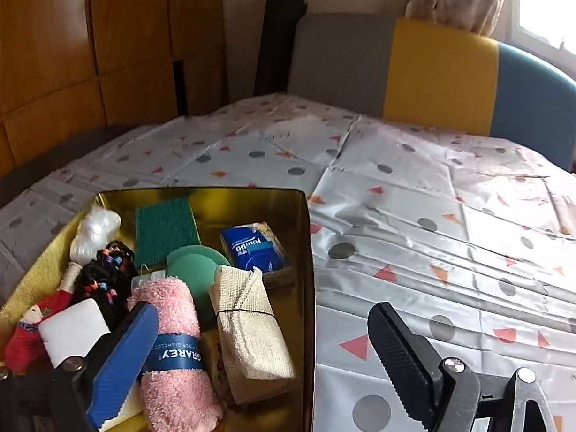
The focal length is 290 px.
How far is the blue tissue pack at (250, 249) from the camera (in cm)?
28.5
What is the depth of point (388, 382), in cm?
18.9
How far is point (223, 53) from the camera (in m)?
1.336
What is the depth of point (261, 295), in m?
0.220
